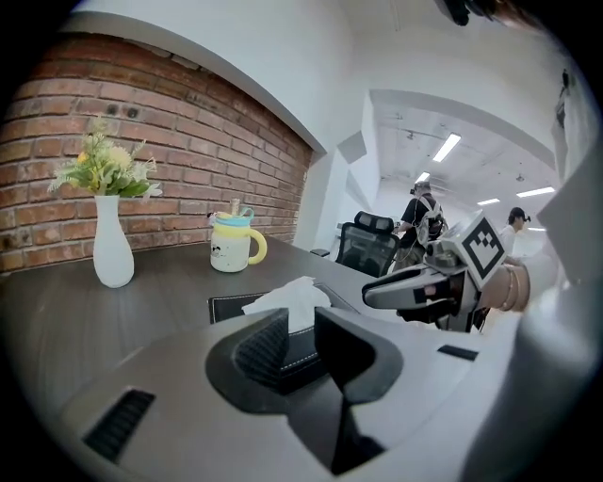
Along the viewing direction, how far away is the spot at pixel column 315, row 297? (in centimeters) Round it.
20
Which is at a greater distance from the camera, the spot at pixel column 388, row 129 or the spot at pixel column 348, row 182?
spot at pixel column 388, row 129
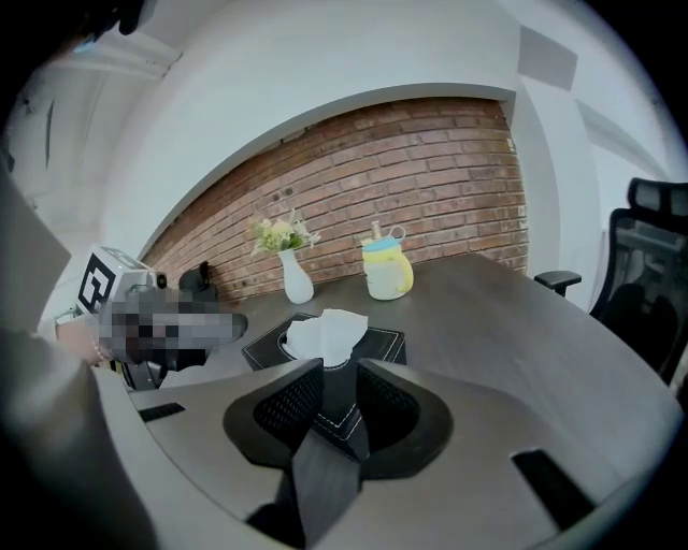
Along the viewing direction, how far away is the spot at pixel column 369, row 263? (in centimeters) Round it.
44
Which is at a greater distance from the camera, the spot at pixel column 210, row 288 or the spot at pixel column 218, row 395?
spot at pixel column 210, row 288
